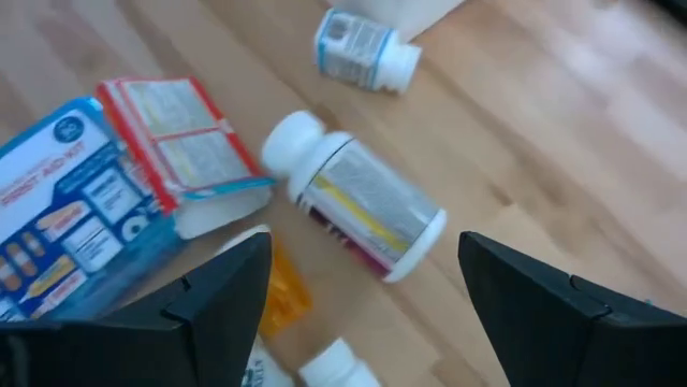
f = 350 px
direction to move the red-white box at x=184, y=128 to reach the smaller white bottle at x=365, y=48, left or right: right
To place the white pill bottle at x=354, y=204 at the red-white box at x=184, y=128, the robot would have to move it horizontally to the left in the image.
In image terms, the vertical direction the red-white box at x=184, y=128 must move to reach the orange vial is down.
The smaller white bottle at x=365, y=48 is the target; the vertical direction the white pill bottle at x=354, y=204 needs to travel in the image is up.
